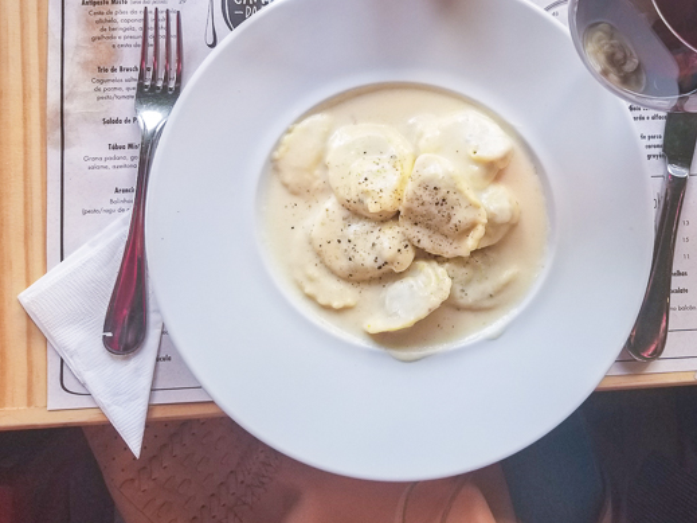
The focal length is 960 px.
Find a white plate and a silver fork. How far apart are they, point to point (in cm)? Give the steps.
White plate: pixel (332, 369), depth ≈ 55.2 cm
Silver fork: pixel (151, 125), depth ≈ 57.3 cm
Offset across the image ≈ 17.8 cm
Depth offset = 57.3 − 55.2 = 2.1 cm
Distance = √(offset across the image² + depth offset²) = √(17.8² + 2.1²) = 17.9 cm
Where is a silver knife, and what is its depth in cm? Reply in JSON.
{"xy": [666, 235], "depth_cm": 59.0}
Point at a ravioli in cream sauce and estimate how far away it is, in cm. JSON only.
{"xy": [406, 218], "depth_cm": 56.5}
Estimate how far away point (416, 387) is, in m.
0.555
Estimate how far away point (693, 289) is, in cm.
59.7
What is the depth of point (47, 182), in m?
0.573
